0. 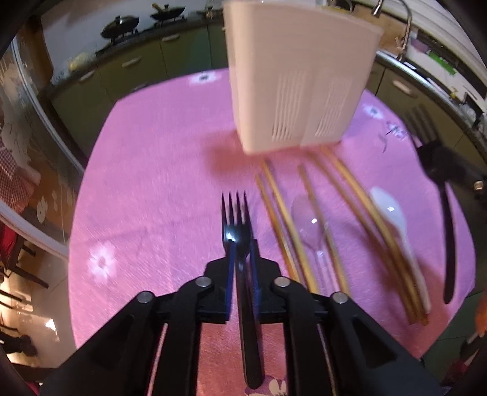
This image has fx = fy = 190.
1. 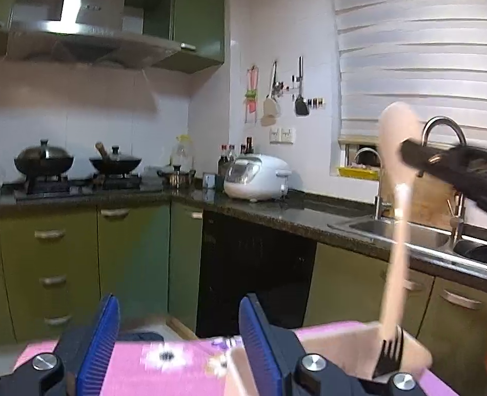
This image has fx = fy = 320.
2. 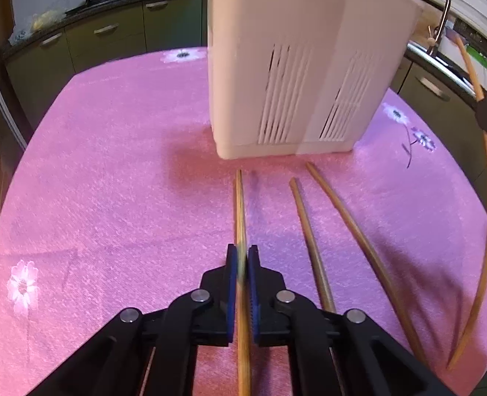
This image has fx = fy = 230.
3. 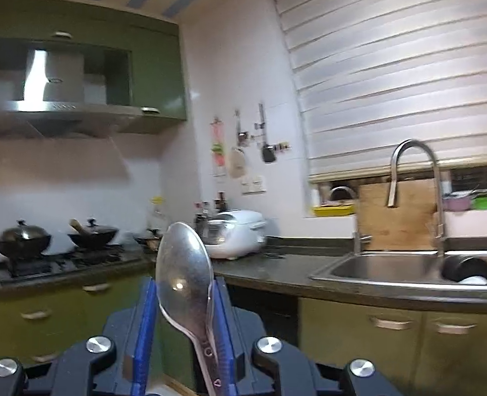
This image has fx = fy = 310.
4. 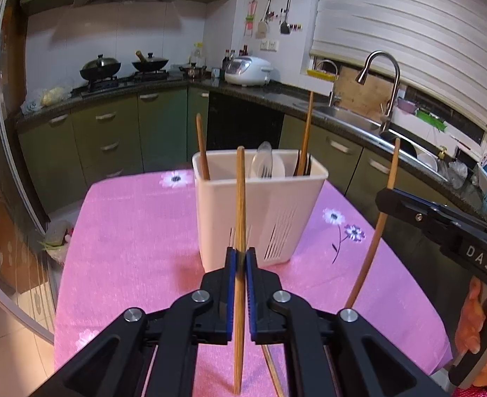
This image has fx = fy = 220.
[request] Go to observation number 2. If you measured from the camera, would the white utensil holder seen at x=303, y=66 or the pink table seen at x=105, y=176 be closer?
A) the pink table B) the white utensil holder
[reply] B
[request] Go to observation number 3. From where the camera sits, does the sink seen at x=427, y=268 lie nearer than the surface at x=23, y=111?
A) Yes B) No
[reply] A
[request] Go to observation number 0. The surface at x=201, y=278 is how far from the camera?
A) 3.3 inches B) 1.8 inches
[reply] A
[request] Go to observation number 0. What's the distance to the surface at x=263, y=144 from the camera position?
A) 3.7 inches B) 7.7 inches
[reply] B
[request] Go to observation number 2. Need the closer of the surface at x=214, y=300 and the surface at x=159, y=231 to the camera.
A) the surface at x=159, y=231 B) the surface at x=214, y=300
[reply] B
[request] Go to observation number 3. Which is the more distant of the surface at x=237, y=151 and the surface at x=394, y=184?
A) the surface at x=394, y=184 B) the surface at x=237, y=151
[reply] B
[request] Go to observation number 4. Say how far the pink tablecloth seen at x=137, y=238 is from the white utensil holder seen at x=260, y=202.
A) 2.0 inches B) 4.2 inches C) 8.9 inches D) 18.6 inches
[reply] C
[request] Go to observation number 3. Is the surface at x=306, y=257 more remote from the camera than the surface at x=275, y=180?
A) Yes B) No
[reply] B
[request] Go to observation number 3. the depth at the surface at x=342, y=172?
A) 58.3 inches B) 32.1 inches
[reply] A
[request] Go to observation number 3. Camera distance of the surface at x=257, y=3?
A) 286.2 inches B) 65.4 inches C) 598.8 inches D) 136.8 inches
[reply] B
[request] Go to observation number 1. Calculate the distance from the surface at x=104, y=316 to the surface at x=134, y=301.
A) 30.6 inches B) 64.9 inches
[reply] B
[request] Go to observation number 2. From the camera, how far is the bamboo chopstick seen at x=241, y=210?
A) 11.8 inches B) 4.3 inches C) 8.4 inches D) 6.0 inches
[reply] D
